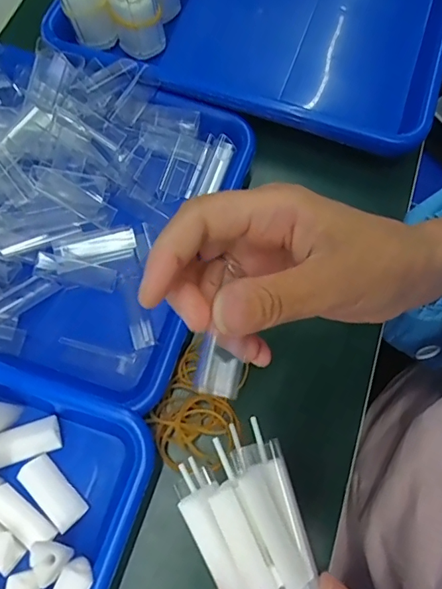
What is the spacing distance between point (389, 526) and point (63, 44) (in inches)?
17.70

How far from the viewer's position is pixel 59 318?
348 mm

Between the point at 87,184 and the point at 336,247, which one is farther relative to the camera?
the point at 87,184

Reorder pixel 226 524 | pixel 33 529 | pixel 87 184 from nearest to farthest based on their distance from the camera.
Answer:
pixel 226 524, pixel 33 529, pixel 87 184

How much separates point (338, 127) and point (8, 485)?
0.337m

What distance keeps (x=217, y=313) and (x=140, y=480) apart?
15.9 cm

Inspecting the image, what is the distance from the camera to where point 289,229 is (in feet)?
0.653

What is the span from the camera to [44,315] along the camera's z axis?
34.9 cm

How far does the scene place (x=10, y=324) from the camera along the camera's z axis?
0.334 meters

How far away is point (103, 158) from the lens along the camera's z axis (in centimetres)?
36.3

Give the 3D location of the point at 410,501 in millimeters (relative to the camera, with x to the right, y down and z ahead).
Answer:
(130, 140, 325)

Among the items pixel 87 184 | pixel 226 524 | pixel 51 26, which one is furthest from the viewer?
pixel 51 26

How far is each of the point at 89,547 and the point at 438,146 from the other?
676 millimetres

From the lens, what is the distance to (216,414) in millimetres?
320

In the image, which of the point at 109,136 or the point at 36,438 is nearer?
the point at 36,438

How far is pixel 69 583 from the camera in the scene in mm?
267

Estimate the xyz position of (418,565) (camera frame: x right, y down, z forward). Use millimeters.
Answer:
(128, 174, 310)

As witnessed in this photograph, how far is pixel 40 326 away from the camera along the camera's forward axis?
1.135 feet

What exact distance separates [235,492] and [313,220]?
0.115 meters

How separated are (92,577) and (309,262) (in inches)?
8.36

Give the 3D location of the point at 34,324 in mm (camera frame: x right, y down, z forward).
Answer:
(-133, 20, 346)

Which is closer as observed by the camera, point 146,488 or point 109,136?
point 146,488

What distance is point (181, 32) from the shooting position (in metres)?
0.448
